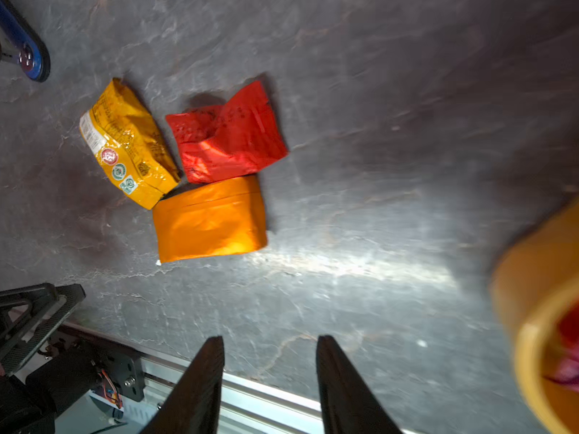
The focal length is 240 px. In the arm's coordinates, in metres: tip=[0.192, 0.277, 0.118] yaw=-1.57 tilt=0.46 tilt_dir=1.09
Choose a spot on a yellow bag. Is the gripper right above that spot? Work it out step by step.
Yellow bag: at (120, 131)
Going straight down, the gripper lands at: (325, 247)
Error right in the image ≈ -0.181 m
Error up in the image ≈ 0.084 m
Image right, in the arm's axes = (cos(yaw), sin(yaw)) = (cos(-1.57), sin(-1.57)) = (0.001, -1.000)
Image up, in the arm's axes = (-sin(yaw), cos(yaw)) = (1.000, 0.001)
Move = error right × image right + error up × image up = -0.181 × (0.001, -1.000) + 0.084 × (1.000, 0.001) = (0.084, 0.181) m
New position = tip + move = (0.192, 0.277) + (0.084, 0.181) = (0.276, 0.458) m
Distance to move = √(0.084² + 0.181²) = 0.200 m
Lined up (within 0.02 m)? 0.200 ≥ 0.02, so no
